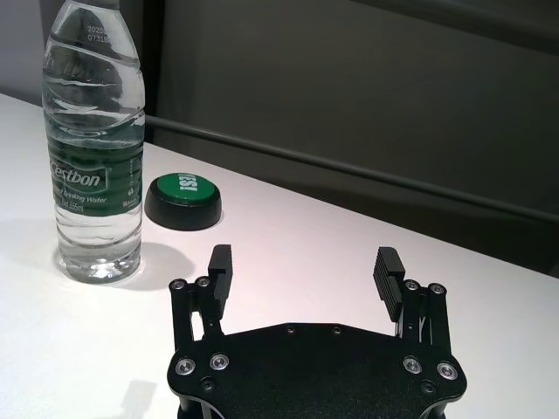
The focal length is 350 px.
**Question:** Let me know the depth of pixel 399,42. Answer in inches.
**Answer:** About 34.1 inches.

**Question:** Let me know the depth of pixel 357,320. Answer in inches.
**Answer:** About 12.6 inches.

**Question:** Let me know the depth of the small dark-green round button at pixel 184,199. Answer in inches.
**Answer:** About 14.6 inches.

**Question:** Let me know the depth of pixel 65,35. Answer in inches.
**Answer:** About 7.8 inches.

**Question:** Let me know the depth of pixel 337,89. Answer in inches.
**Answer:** About 37.0 inches.

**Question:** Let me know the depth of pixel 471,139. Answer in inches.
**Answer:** About 37.7 inches.

